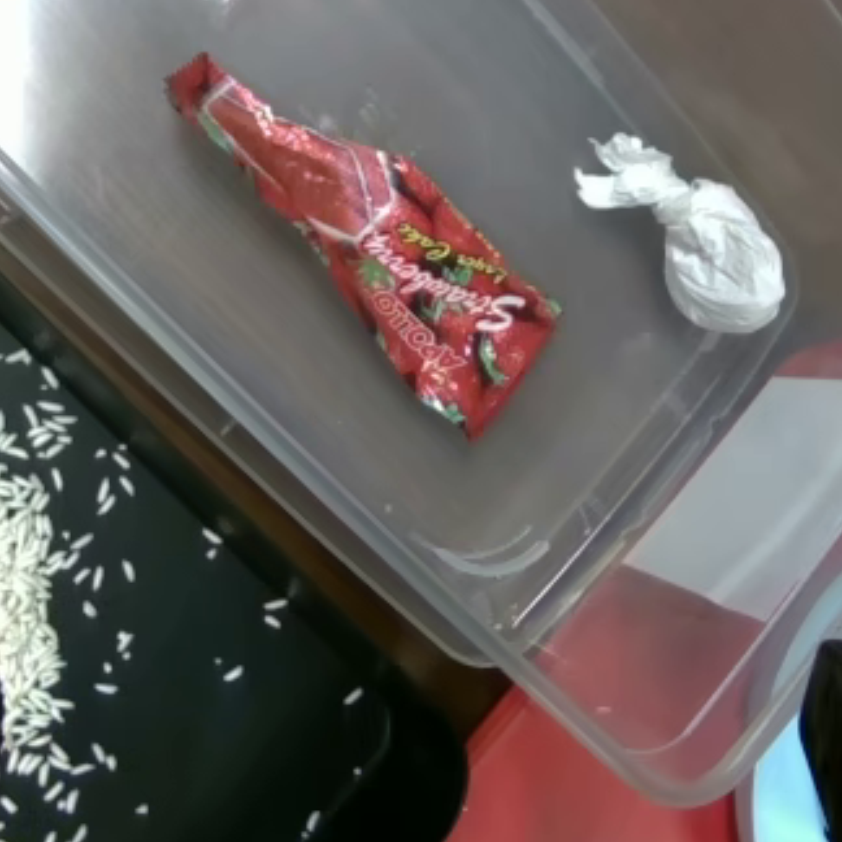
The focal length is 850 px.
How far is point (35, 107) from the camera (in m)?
0.238
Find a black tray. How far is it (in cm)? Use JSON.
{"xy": [253, 752], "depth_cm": 24.8}
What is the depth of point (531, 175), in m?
0.281
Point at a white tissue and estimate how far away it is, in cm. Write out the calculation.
Pixel: (726, 284)
Opposite edges: (610, 141), (770, 322)
Apparent size = sqrt((770 - 610)^2 + (322 - 141)^2) = 242 px
True size ≈ 7.9 cm
Distance = focal length * true size / apparent size = 850 * 7.9 / 242 = 27.7 cm
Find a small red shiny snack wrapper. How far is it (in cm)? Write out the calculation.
Pixel: (461, 318)
Opposite edges: (195, 58), (518, 382)
Apparent size = sqrt((518 - 195)^2 + (382 - 58)^2) = 457 px
True size ≈ 13.5 cm
Distance = focal length * true size / apparent size = 850 * 13.5 / 457 = 25.1 cm
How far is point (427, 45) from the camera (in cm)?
27.2
